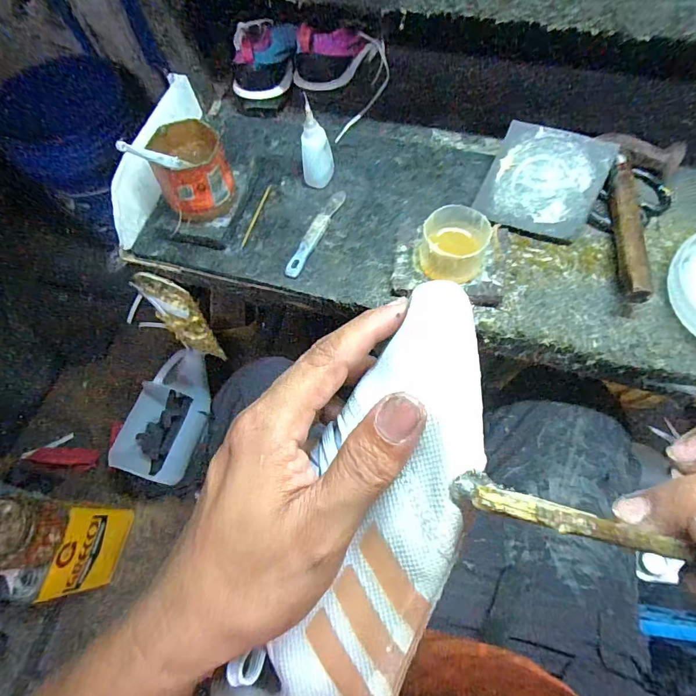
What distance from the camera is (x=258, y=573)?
15.2cm

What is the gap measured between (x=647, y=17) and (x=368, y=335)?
0.43 metres

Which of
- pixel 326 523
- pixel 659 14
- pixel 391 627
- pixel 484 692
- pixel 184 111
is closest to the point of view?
pixel 326 523

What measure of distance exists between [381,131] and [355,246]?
0.19 meters

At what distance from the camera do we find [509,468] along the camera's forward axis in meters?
0.48

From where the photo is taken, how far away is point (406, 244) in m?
0.48

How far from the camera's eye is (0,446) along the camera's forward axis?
91.4cm

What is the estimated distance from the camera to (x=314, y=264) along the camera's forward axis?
0.49m

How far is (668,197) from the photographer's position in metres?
0.47

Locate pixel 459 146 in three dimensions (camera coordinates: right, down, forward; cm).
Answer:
(14.8, -26.8, 56.1)

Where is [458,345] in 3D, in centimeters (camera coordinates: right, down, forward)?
(4.7, -0.1, 17.9)

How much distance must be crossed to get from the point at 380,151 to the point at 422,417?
482 mm

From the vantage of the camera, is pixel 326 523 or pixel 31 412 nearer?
pixel 326 523

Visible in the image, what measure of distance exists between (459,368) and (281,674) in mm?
157

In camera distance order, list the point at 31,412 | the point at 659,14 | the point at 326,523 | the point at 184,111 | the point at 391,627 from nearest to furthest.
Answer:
the point at 326,523 → the point at 391,627 → the point at 659,14 → the point at 184,111 → the point at 31,412

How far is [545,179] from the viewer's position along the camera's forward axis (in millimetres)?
469

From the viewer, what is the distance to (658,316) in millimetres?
428

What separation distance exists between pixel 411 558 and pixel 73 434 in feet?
3.81

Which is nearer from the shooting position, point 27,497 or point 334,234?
point 334,234

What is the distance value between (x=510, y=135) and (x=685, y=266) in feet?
0.76

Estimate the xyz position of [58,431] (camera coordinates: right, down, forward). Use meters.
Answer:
(-0.702, 0.204, 1.029)

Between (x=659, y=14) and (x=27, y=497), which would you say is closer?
(x=659, y=14)

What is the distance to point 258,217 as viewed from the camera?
51.9 cm
